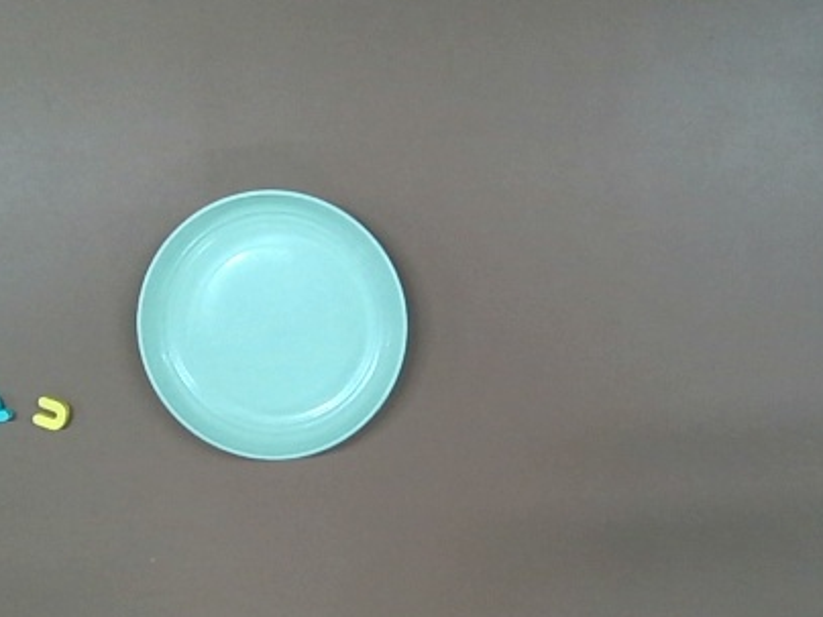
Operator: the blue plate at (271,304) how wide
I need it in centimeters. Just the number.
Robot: 19.7
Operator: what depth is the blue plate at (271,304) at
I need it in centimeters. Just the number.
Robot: 59.5
